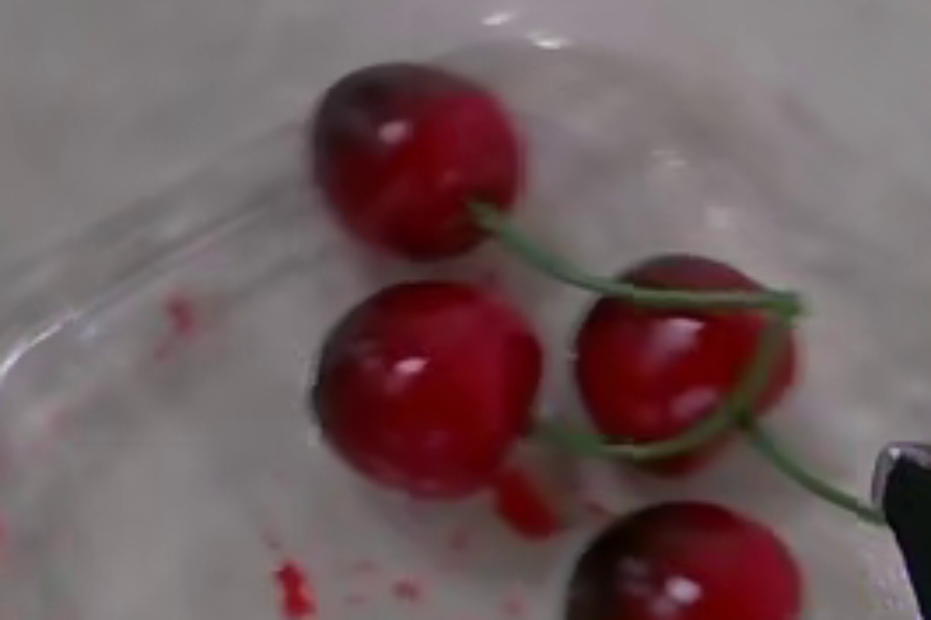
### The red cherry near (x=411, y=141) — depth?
Somewhere near 0.185 m.

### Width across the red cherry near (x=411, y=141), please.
Close to 0.029 m.

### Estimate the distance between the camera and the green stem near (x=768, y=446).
That's 0.191 m.

